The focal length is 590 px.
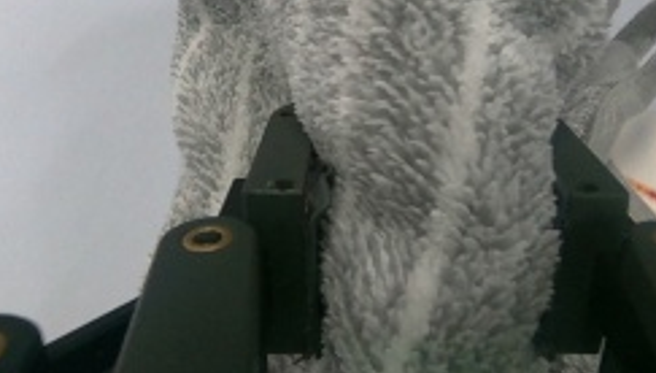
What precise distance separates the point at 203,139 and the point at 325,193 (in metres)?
0.040

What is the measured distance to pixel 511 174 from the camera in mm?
75

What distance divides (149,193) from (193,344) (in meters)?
0.094

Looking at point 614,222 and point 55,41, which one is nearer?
point 614,222

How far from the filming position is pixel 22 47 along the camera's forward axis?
162mm

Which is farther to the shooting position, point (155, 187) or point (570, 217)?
point (155, 187)

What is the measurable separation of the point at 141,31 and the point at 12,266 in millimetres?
68

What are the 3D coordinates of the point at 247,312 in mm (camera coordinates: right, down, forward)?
(-8, 13, 63)

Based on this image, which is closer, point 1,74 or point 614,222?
point 614,222

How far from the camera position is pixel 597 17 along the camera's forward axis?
0.278 feet

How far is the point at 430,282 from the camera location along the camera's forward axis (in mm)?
76

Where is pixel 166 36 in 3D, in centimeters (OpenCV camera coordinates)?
(-4.4, -4.1, 16.3)

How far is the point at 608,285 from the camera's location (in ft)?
0.247

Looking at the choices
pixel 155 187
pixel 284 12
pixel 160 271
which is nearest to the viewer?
pixel 160 271

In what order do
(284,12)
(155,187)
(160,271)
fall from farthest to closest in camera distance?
(155,187)
(284,12)
(160,271)

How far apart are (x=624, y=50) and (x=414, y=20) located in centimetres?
10.4

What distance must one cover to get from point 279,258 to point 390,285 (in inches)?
0.60

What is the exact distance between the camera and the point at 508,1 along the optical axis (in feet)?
0.257

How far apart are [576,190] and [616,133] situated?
0.243 ft

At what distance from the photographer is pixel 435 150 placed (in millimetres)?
76

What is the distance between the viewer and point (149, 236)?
0.144 m

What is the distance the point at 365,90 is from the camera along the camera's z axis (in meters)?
0.079

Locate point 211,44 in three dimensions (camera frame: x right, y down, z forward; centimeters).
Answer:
(-2.3, -2.9, 11.8)
